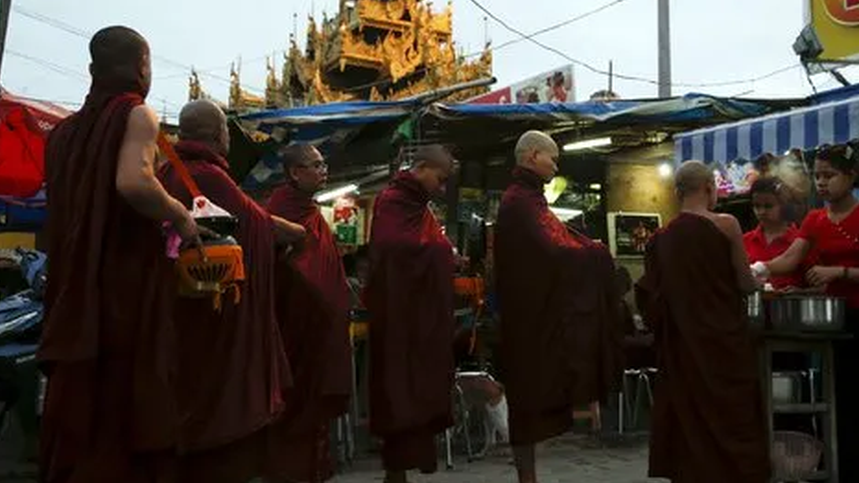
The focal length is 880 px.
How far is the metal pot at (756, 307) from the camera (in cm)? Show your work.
Edge pixels: (752, 292), (756, 328)
Real span ≈ 17.8 cm
Span in pixels = √((756 − 752)² + (328 − 292)²) = 36 px
Distance from the camera = focal length × real span ÷ span in pixels = 880 × 17.8 ÷ 36 = 435.1 cm
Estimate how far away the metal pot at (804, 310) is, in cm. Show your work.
Edge pixels: (765, 312), (844, 312)
Real span ≈ 37.7 cm
Span in pixels = 844 − 765 = 79 px
Distance from the camera = focal length × real span ÷ span in pixels = 880 × 37.7 ÷ 79 = 419.9 cm
